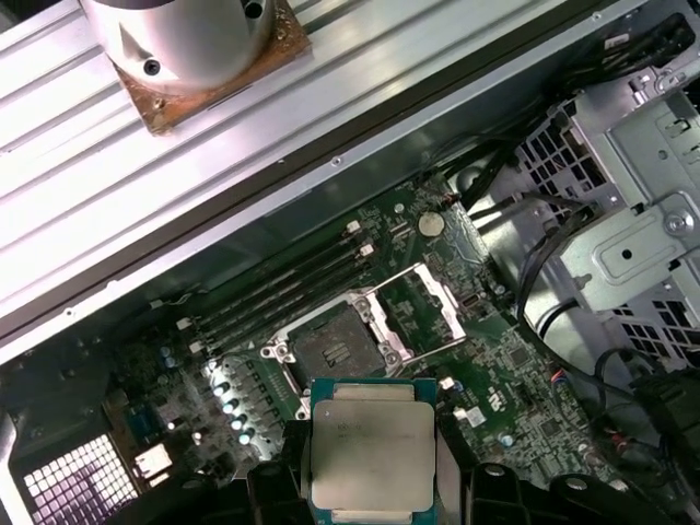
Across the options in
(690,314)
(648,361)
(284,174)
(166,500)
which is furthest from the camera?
(648,361)

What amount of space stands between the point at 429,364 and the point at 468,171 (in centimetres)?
16.2

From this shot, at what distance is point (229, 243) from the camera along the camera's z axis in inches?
9.83

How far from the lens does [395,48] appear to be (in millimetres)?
373

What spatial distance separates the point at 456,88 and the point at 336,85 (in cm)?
20.1

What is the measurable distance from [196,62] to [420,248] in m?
0.225

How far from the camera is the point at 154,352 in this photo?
338 mm

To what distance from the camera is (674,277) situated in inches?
10.15

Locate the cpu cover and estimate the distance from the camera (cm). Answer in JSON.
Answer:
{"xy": [421, 312], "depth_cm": 33.8}

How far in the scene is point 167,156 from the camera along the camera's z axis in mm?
369

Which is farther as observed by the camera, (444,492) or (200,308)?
(200,308)

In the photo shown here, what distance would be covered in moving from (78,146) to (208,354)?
0.714 ft

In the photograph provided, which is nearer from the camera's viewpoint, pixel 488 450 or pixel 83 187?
pixel 488 450

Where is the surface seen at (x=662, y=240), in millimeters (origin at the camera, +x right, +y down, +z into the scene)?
(188, -16, 257)

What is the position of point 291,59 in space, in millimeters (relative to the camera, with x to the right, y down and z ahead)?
(-48, -178, 371)

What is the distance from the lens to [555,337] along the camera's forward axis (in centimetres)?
34.8

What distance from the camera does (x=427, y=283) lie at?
11.66 inches

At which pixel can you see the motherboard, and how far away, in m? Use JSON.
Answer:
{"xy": [499, 389], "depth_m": 0.333}

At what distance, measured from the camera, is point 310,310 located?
33.7 centimetres
